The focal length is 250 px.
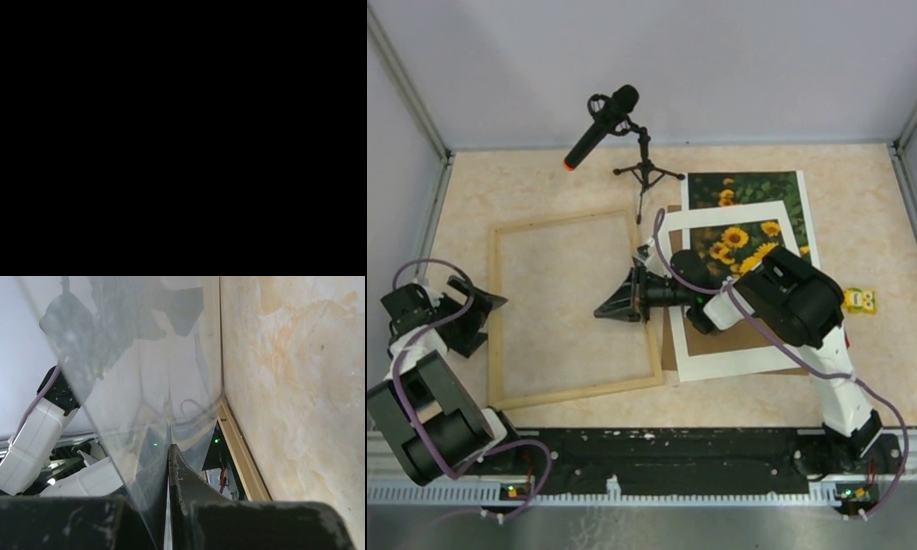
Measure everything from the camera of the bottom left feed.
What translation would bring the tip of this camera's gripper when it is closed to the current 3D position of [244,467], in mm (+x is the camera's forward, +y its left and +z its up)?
(129, -78, -40)

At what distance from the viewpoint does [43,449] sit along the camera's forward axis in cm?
40.1

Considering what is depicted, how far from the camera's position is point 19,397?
67.6cm

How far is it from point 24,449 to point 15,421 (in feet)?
1.423

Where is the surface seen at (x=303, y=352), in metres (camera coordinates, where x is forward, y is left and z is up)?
(0.134, -0.065, 0.032)

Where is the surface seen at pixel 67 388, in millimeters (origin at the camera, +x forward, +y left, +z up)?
(369, 175, 37)

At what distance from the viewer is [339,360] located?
10.7 centimetres

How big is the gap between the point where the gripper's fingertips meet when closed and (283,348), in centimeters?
9.6

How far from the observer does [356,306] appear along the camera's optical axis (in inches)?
3.64

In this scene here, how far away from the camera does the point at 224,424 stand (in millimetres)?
342

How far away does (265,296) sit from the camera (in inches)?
6.65

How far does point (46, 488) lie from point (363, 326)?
50.4 centimetres

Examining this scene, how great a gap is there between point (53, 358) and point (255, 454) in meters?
0.549

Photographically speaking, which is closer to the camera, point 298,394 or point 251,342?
point 298,394

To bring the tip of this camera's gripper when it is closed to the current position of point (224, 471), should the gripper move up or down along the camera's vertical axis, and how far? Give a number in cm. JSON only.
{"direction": "down", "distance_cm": 7.6}

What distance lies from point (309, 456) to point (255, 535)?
136 mm

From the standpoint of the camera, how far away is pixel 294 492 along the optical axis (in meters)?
0.180

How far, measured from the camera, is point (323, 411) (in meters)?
0.126

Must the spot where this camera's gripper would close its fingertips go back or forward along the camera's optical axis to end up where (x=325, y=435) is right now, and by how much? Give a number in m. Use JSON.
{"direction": "back", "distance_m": 0.021}

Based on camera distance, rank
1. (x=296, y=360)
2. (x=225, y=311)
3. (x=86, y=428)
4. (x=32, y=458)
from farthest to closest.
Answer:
(x=86, y=428) → (x=32, y=458) → (x=225, y=311) → (x=296, y=360)

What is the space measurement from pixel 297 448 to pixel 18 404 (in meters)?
0.765

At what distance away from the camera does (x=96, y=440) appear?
81.5 centimetres

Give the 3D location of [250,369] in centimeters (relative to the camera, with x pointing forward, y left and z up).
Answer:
(23.1, -6.3, 4.0)

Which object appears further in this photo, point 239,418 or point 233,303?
point 239,418

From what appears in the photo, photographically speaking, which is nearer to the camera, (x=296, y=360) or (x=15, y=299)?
(x=296, y=360)

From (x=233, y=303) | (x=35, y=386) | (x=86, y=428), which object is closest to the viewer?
(x=233, y=303)

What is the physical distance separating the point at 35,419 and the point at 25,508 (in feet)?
1.342
